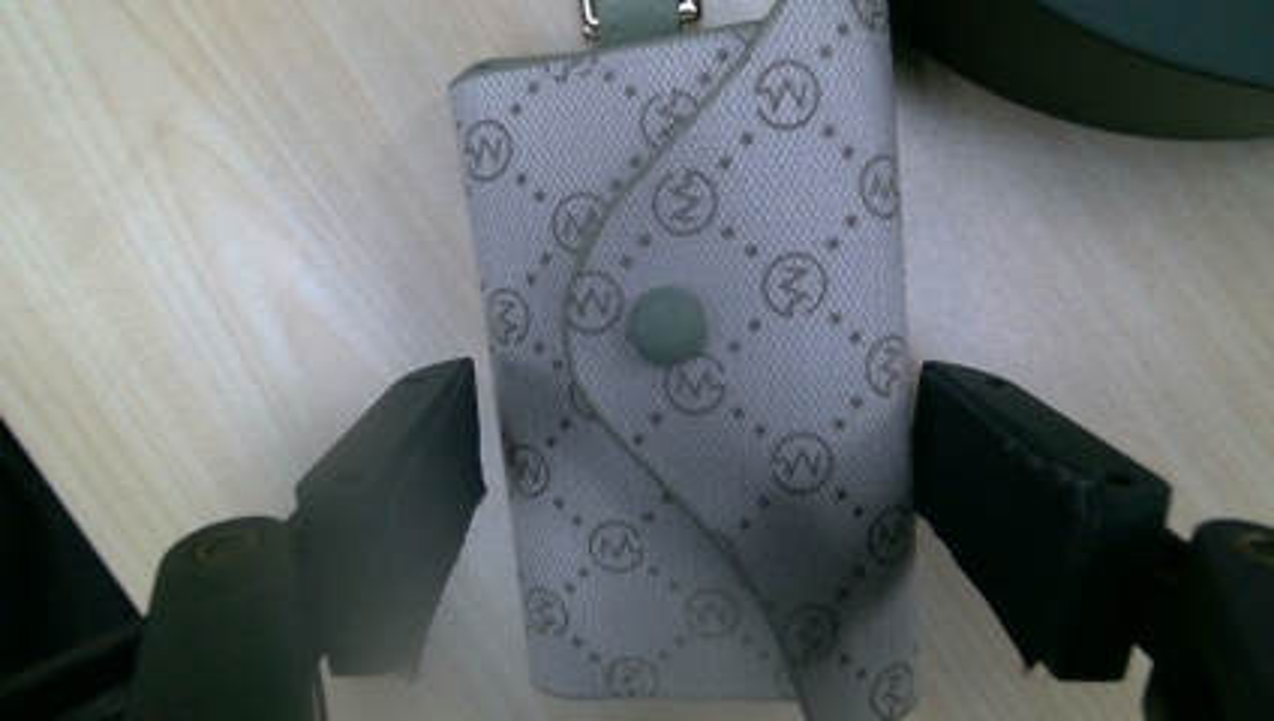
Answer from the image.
How wide does the snap measure? No need to be exact.

10 mm

How far apart are the snap @ x=662, y=328 and the key pouch @ x=707, y=362 in real space, point to point? No need to be exact.

8 mm

What's the range from the camera to the snap?
A: 42 mm
B: 89 mm

B

